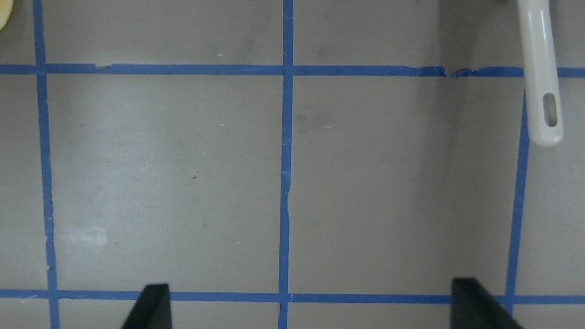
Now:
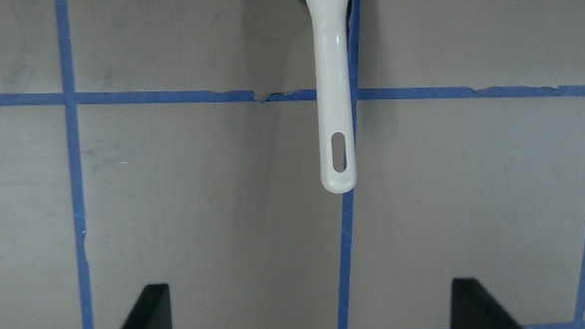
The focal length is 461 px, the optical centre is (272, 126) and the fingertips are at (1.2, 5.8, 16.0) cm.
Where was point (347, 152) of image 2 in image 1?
[557, 110]
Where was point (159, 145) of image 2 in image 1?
[359, 112]
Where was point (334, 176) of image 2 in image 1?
[546, 130]
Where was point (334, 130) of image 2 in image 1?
[545, 91]
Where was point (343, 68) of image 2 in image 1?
[549, 39]
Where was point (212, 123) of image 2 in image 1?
[406, 94]
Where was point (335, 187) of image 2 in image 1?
[546, 140]
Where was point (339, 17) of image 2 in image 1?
out of view
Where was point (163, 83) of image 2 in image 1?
[367, 59]
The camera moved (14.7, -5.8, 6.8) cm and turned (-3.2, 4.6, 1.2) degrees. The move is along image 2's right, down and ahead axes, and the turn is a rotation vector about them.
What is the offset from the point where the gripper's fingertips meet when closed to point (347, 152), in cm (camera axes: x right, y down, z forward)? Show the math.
Same point in image 1: (557, 110)
Lens distortion: small
Without the rotation = (557, 110) rotated by (3.2, -4.6, -1.2) degrees = (508, 80)
Parallax in x = 508 - 347 = 161 px
Pixels from centre = 508 - 272 = 236 px
Depth = (focal length * move right - pixels from centre * move ahead) / parallax = (461 * 14.7 - 236 * 6.8) / 161 = (6776.7 - 1604.8) / 161 = 5171.9 / 161 = 32.1 cm
Right of the camera = (x - centre x) * depth / focal length = (347 - 272) * 32.1 / 461 = 5.2 cm
Down from the camera = (y - centre y) * depth / focal length = (152 - 126) * 32.1 / 461 = 1.8 cm
Offset = (right, down, depth) - fingertips = (5.2, 1.8, 32.1) - (1.2, 5.8, 16.0) = (4.0, -4.0, 16.1) cm
If I closed now, would that point be between the fingertips? no
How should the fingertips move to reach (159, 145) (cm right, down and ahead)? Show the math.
Same point in image 1: (359, 112)
Lens distortion: small
Without the rotation = (359, 112) rotated by (3.2, -4.6, -1.2) degrees = (321, 85)
Parallax in x = 321 - 159 = 162 px
Pixels from centre = 321 - 272 = 49 px
Depth = (focal length * move right - pixels from centre * move ahead) / parallax = (461 * 14.7 - 49 * 6.8) / 162 = (6776.7 - 333.2) / 162 = 6443.5 / 162 = 39.8 cm
Right of the camera = (x - centre x) * depth / focal length = (159 - 272) * 39.8 / 461 = -9.8 cm
Down from the camera = (y - centre y) * depth / focal length = (145 - 126) * 39.8 / 461 = 1.6 cm
Offset = (right, down, depth) - fingertips = (-9.8, 1.6, 39.8) - (1.2, 5.8, 16.0) = (-11.0, -4.2, 23.8) cm
If I closed now, would that point be between the fingertips? no
